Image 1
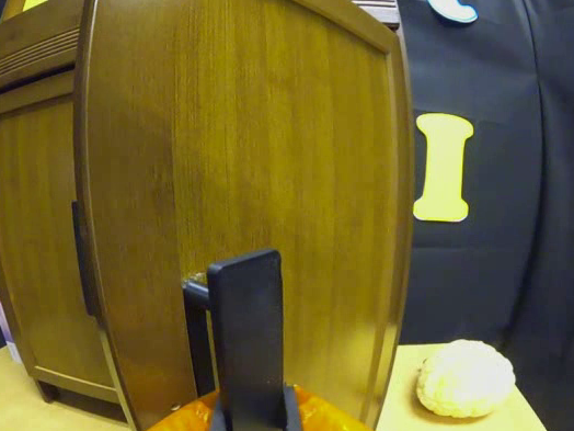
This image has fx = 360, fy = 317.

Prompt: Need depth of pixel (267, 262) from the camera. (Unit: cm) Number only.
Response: 12.2

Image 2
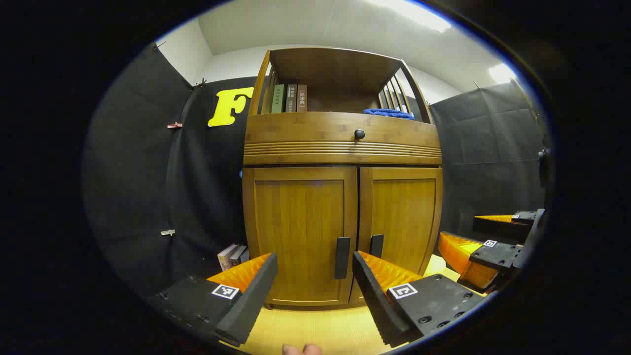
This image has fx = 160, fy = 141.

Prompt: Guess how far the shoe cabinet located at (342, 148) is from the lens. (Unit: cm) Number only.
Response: 37.5

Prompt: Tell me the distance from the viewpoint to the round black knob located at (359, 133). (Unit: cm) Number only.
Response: 35.5

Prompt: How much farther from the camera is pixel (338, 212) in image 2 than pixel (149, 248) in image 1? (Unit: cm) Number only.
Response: 25.3

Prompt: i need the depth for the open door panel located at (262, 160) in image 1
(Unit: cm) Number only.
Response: 16.9

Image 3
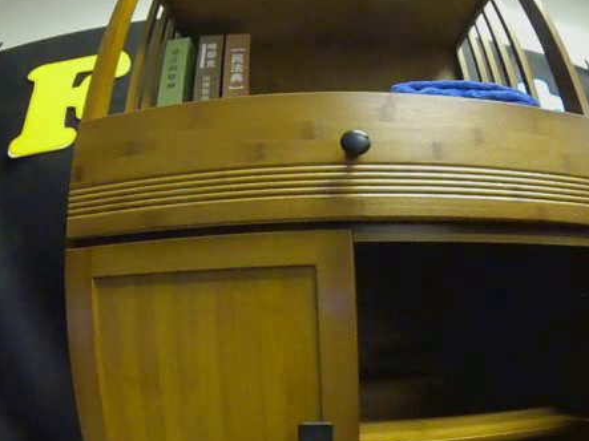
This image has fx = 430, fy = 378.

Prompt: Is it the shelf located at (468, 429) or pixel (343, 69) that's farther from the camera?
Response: pixel (343, 69)

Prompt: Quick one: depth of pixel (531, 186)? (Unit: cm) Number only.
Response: 38.2

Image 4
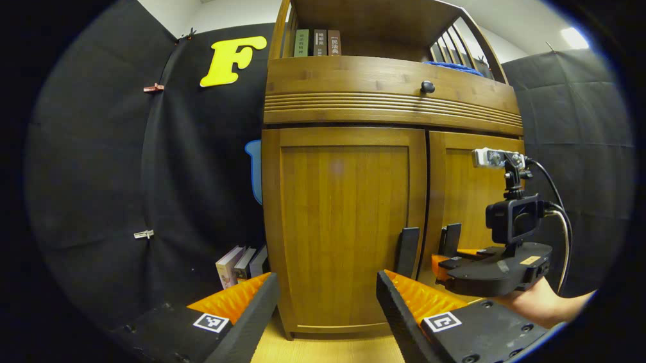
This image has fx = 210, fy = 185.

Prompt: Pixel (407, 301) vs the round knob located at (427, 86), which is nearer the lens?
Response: pixel (407, 301)

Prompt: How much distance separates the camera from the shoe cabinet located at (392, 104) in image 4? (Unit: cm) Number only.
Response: 31.9

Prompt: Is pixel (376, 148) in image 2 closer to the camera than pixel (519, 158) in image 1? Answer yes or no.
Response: Yes

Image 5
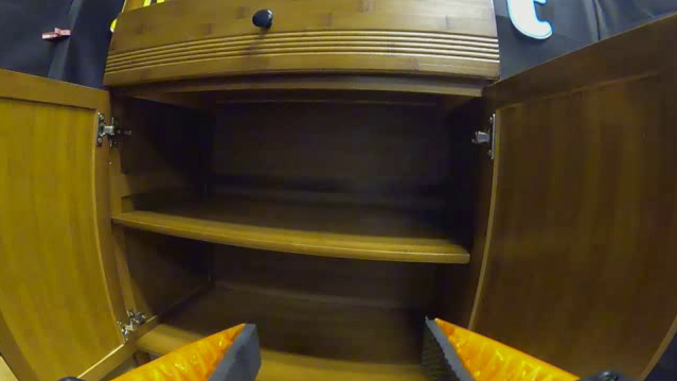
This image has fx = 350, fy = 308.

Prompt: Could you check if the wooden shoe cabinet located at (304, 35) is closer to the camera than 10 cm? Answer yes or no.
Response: No

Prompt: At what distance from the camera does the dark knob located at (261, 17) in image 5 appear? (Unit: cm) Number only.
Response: 34.9

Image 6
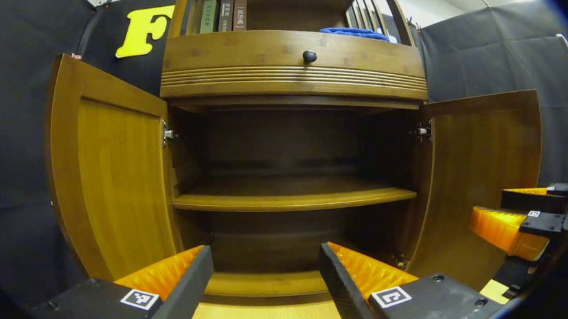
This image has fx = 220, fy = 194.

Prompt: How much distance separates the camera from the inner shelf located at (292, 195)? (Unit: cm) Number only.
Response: 48.4

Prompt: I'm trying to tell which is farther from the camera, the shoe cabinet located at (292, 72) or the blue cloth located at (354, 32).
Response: blue cloth

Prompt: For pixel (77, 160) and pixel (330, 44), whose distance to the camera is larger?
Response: pixel (330, 44)

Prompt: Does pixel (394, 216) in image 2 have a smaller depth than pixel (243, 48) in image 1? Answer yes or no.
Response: No

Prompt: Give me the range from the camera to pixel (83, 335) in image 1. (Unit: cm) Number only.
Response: 38.7

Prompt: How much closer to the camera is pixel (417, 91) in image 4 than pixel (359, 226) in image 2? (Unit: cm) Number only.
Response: 6.2

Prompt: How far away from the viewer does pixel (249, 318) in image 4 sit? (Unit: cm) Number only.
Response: 8.3

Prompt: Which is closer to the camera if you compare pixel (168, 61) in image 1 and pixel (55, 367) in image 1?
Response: pixel (168, 61) in image 1

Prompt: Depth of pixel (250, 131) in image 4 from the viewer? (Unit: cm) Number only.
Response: 75.4

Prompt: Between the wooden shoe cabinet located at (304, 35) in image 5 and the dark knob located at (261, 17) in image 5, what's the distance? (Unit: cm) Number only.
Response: 6.0

